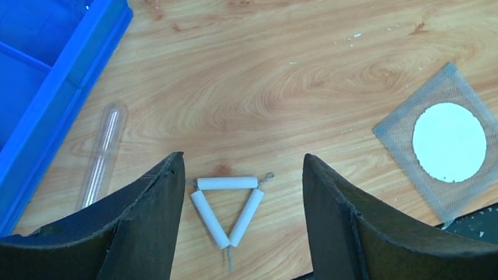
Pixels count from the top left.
the blue tray at (7,13) lateral side relative to the gripper	left
fingers to the blue tray at (7,13) forward along the tool axis (cm)	19.2
